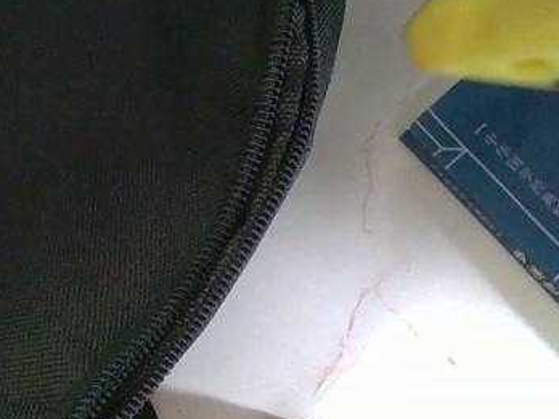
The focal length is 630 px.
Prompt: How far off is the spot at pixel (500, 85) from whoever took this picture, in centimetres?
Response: Approximately 22.0 centimetres.

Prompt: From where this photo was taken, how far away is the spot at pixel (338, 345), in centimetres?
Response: Estimated at 20.8 centimetres.

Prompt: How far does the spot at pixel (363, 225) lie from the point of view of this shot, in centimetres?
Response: Its depth is about 21.7 centimetres.

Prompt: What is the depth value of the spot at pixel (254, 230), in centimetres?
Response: Around 15.9 centimetres.

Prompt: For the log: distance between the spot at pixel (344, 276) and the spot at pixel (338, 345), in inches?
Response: Best guess: 0.9 inches.

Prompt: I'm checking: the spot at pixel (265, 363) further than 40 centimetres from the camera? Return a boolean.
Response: False

